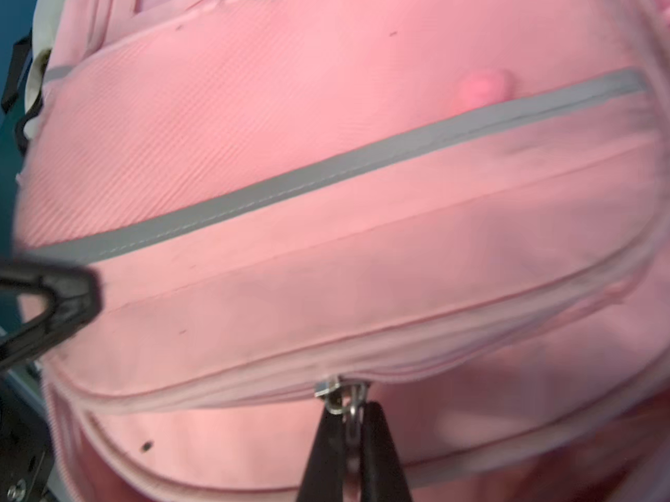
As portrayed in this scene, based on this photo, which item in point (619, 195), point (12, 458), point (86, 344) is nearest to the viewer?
point (619, 195)

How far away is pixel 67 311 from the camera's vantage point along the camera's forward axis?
11.7 cm

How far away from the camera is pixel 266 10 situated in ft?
0.45

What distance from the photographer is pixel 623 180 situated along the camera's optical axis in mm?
94

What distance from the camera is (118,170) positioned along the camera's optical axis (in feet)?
0.42

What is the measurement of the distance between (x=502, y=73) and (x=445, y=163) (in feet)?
0.12

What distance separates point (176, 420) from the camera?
4.69 inches

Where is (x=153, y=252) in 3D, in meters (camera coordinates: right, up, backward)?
(-0.060, 0.000, -0.116)

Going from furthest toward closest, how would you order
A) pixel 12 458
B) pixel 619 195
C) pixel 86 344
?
pixel 12 458, pixel 86 344, pixel 619 195

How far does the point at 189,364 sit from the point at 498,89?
124 mm

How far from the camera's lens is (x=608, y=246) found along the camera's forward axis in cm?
9.3

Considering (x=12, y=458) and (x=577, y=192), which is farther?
(x=12, y=458)

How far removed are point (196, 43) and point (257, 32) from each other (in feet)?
0.08

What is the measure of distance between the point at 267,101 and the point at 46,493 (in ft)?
1.10

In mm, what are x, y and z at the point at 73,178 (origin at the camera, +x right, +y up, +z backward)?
(-97, 25, -129)

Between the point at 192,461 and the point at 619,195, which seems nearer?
the point at 619,195

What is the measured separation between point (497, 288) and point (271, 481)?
3.52 inches

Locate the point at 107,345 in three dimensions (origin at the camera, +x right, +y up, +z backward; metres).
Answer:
(-0.076, -0.029, -0.117)

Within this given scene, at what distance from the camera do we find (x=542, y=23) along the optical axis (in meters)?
0.11

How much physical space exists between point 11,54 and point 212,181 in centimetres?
60.3

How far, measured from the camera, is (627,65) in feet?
0.34

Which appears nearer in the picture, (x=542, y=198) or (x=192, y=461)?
(x=542, y=198)

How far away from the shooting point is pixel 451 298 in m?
0.10
